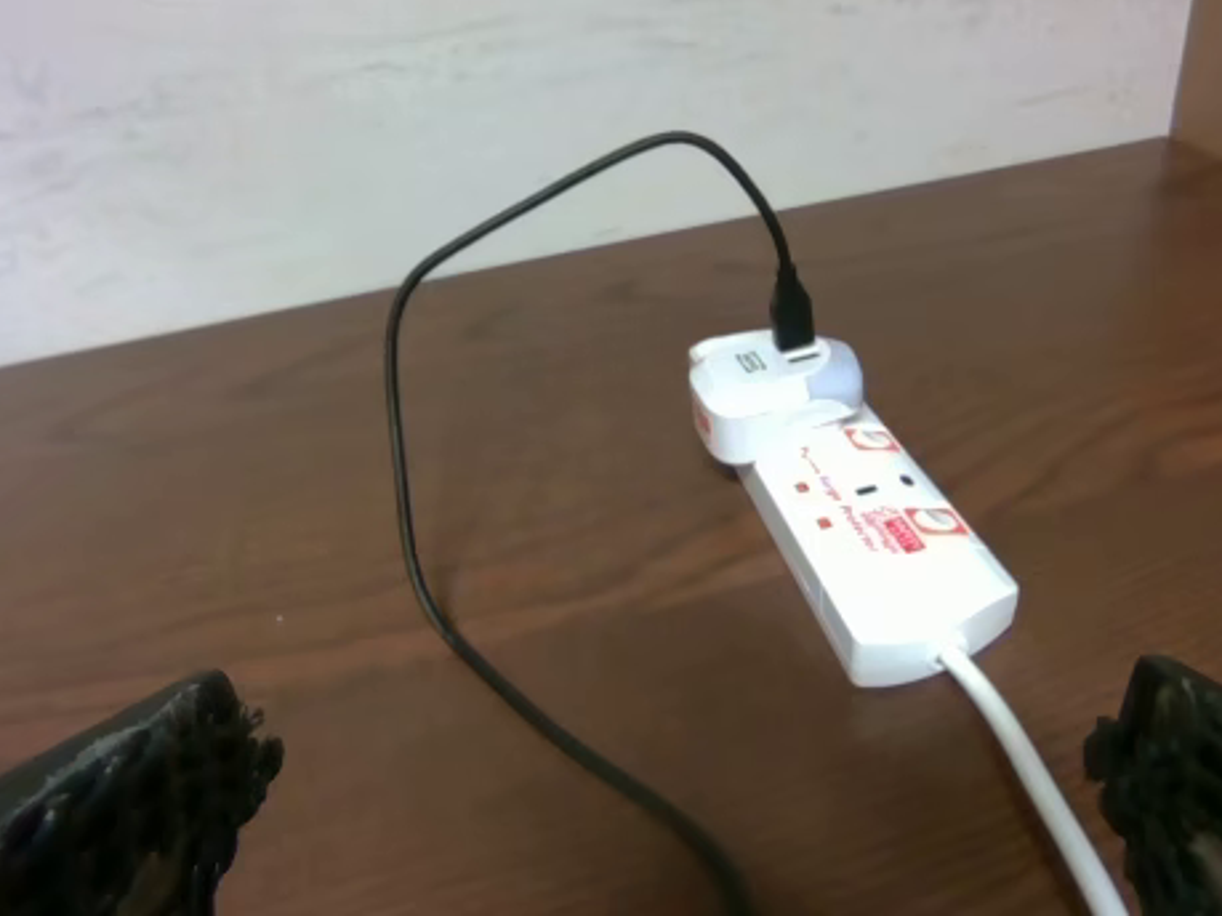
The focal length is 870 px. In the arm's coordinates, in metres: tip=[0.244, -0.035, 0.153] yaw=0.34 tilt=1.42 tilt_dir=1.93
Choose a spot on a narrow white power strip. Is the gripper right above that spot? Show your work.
Narrow white power strip: pixel (911, 592)
Spot straight below the gripper: below the picture
Error right in the picture ≈ 0.063 m
Error up in the picture ≈ 0.148 m
Picture right, in the arm's axes = (cos(yaw), sin(yaw)) = (cos(0.34), sin(0.34)) = (0.943, 0.333)
Picture up, in the arm's axes = (-sin(yaw), cos(yaw)) = (-0.333, 0.943)
Move = error right * picture right + error up * picture up = 0.063 * (0.943, 0.333) + 0.148 * (-0.333, 0.943) = (0.010, 0.161) m
Goal = tip + move = (0.244, -0.035) + (0.010, 0.161) = (0.254, 0.126) m
Length of the move = sqrt(0.010^2 + 0.161^2) = 0.161 m
Lined up (within 0.02 m)? 0.161 >= 0.02, so no
